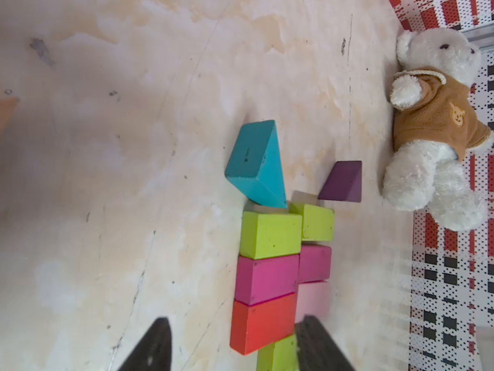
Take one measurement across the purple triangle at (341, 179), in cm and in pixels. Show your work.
Physical size ≈ 3.4 cm
Opposite edges: (326, 179), (361, 181)
Apparent size = √((361 - 326)² + (181 - 179)²) = 35 px
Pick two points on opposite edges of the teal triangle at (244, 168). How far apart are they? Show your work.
Physical size ≈ 3.8 cm
Opposite edges: (224, 171), (281, 163)
Apparent size = √((281 - 224)² + (171 - 163)²) = 58 px
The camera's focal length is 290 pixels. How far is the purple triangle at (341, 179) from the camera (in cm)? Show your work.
Distance from the camera = focal length · physical size / apparent size = 290 · 3.4 / 35 = 28.2 cm
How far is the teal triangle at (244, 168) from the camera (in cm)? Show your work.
Distance from the camera = focal length · physical size / apparent size = 290 · 3.8 / 58 = 19.0 cm
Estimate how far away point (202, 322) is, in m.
0.181
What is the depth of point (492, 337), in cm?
17.2
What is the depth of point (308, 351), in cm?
8.3
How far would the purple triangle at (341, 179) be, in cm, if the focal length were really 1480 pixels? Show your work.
Distance from the camera = focal length · physical size / apparent size = 1480 · 3.4 / 35 = 143.8 cm
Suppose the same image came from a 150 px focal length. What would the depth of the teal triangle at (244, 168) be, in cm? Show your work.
Distance from the camera = focal length · physical size / apparent size = 150 · 3.8 / 58 = 9.8 cm
